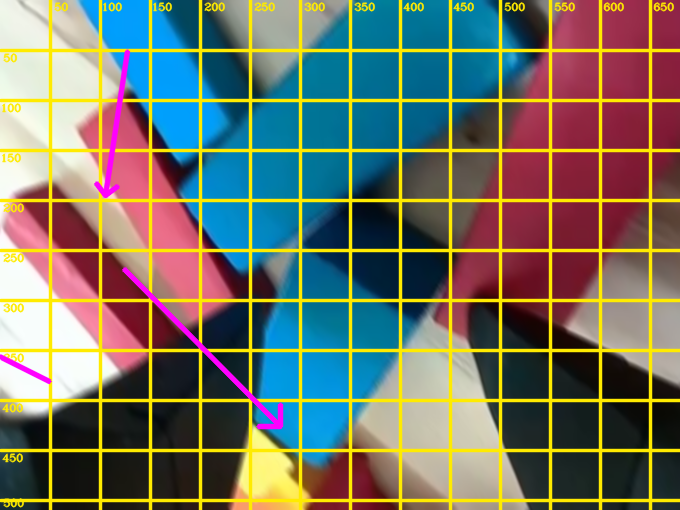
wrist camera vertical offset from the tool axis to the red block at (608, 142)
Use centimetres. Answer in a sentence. In the gripper's frame, the red block at (608, 142) sits relative to its pointing line, up or down, at 4.0 centimeters up.
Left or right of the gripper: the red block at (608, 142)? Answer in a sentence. To center on the red block at (608, 142), the arm must translate right.
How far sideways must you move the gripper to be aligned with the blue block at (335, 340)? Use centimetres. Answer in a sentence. In the left-right direction, the blue block at (335, 340) is displaced from the claw by 0.7 centimeters to the left.
